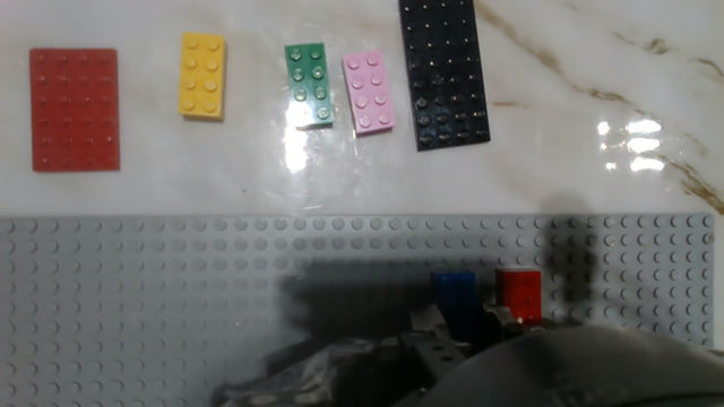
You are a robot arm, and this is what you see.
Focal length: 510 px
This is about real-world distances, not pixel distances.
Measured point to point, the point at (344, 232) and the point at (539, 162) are 9.1 cm apart.
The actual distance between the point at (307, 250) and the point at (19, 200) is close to 11.3 cm.
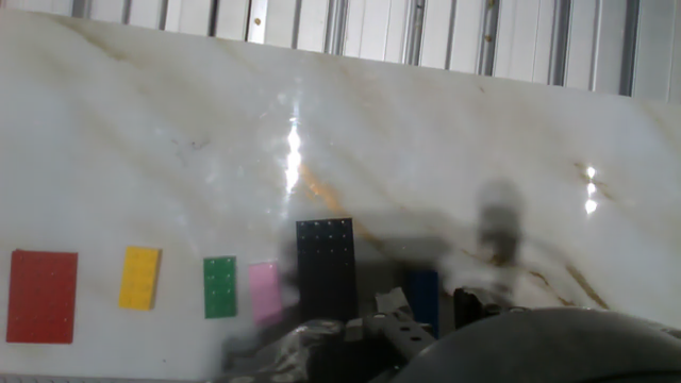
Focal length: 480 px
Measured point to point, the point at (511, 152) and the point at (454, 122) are 3.8 cm apart.
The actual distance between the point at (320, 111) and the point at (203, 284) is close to 11.6 cm.
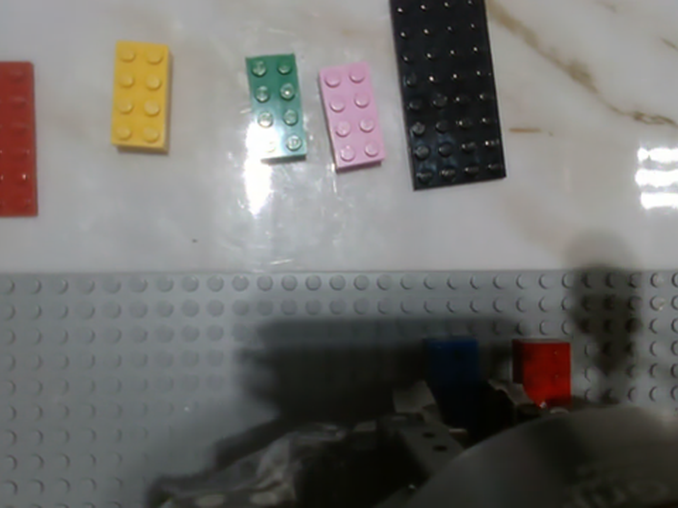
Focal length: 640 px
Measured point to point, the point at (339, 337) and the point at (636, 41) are 14.7 cm apart.
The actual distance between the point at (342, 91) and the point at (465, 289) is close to 7.8 cm.
